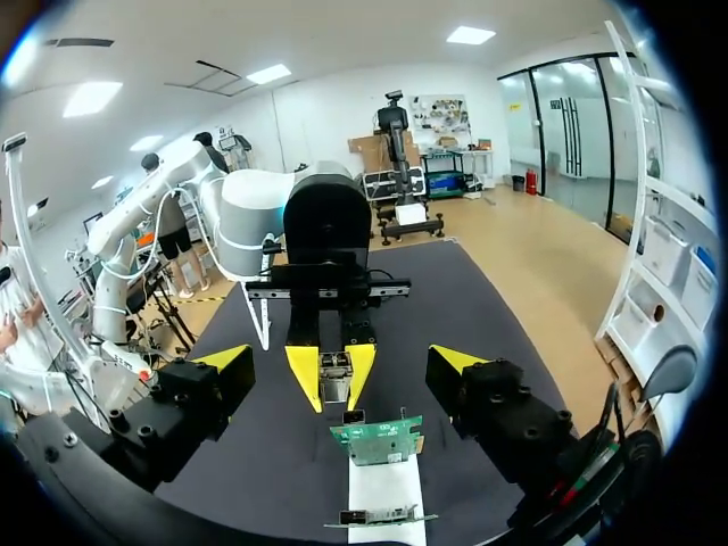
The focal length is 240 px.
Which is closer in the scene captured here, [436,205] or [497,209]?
[497,209]

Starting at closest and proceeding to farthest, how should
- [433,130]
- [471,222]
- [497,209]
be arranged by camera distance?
[471,222], [497,209], [433,130]

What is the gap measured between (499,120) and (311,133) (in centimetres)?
337.2

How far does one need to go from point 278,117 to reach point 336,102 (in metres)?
0.930

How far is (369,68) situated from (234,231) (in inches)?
154.16

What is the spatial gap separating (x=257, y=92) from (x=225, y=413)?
13.888 feet

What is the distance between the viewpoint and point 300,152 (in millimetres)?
3406

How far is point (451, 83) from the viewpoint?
112.86 inches

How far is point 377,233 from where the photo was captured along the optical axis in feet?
8.584

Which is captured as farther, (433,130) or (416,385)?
(433,130)

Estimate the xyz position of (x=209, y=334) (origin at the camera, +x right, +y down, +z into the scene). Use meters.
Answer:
(-0.330, 0.166, 0.486)

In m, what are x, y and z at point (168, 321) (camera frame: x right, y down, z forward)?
(-1.266, 0.395, 1.312)

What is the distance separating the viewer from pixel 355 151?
3.246m

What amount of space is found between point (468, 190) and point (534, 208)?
1098 mm

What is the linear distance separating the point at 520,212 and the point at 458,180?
3.762 ft

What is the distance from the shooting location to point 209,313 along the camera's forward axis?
78.63 inches

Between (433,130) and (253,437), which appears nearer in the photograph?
(253,437)

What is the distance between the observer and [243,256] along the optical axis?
336mm

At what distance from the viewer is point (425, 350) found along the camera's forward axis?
0.355m

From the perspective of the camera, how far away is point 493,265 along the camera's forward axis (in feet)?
5.549

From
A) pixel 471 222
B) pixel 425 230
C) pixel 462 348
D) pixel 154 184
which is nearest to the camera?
pixel 462 348

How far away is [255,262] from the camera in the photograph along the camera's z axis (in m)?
0.345

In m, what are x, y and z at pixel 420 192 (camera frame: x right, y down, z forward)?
(0.947, -0.963, 2.989)
